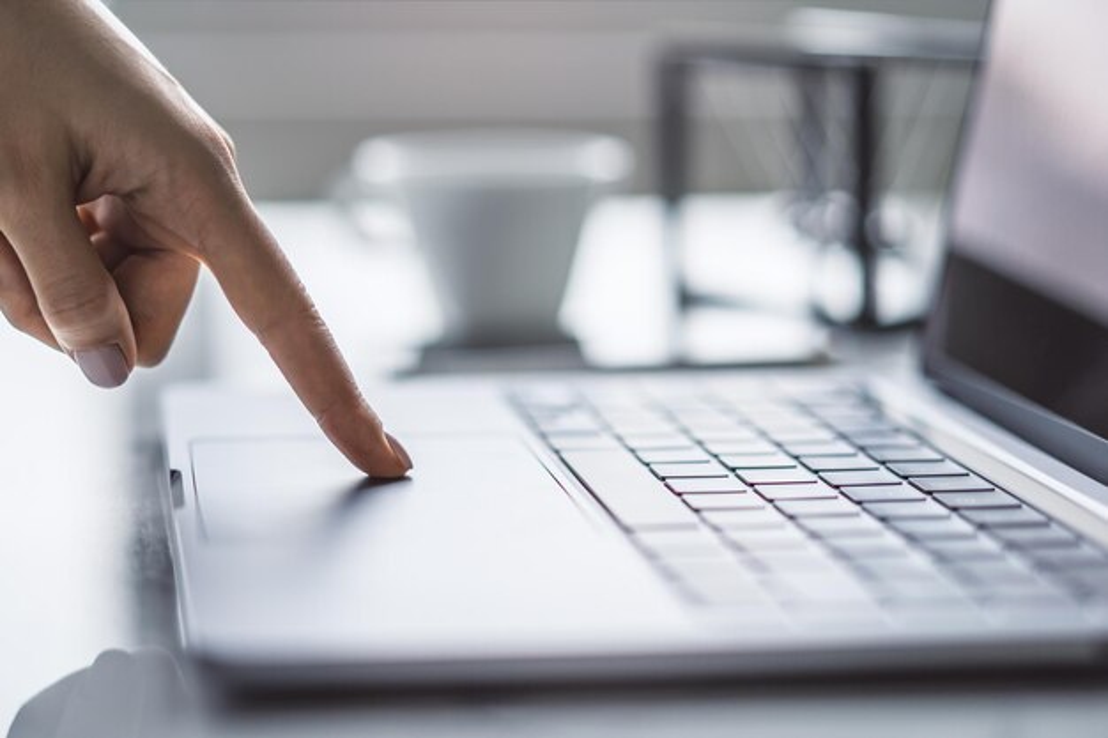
closest to cam between the keyboard key at (629, 489) and the white coffee cup at (496, 218)?
Pretty sure it's the keyboard key.
what depth is the touchpad at (369, 505) at
Around 0.501m.
Between point (935, 556) and point (524, 299), which is nearer the lens?
I'd say point (935, 556).
Point (839, 537) is how far from the camera?
Somewhere near 0.468m.
